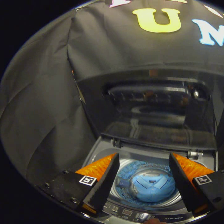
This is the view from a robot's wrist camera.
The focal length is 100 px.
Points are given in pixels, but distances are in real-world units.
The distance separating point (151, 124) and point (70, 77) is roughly 0.66 meters.
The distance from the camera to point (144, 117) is 0.19 meters.
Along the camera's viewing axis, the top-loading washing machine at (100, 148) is 0.31 meters out.
